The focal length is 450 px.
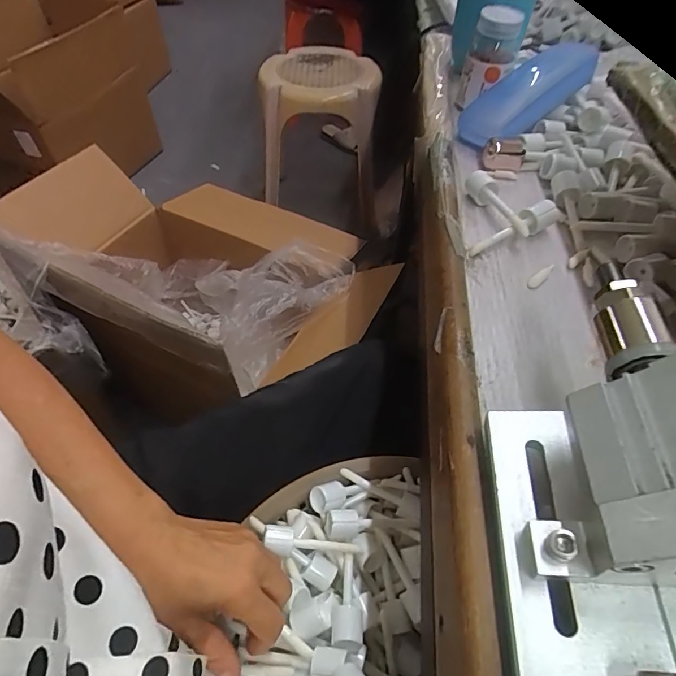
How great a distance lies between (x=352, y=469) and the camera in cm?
38.5

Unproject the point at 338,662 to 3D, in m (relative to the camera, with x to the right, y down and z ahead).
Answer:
(0.000, 0.198, 0.275)

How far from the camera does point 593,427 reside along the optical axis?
17.4cm

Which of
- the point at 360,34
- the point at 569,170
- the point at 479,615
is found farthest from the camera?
the point at 360,34

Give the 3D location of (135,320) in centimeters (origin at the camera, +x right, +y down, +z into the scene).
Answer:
(-27.9, -2.4, 62.0)

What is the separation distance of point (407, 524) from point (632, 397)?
234 millimetres

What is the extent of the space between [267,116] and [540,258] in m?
1.194

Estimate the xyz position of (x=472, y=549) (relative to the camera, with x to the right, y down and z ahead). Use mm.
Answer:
(59, 93, 198)

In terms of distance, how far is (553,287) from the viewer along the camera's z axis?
310 millimetres

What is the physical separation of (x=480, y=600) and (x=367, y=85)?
126.5cm

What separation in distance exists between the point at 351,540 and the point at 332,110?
1.154m

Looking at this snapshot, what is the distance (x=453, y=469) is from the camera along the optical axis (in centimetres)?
22.4

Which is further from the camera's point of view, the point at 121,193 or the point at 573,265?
the point at 121,193

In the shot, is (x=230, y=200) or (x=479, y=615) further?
(x=230, y=200)

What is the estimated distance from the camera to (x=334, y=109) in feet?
3.911

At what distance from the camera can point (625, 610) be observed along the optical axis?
16.9 centimetres

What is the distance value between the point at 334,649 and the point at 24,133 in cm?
154.5

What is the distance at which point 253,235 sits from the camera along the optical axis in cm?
119.5

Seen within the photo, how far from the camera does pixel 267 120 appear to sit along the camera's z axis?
1.284 meters

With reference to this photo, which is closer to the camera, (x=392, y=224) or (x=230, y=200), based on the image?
(x=230, y=200)

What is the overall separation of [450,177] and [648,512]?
29.1 cm

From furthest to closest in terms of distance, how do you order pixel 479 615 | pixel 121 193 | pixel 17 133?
1. pixel 17 133
2. pixel 121 193
3. pixel 479 615

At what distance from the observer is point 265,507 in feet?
1.193
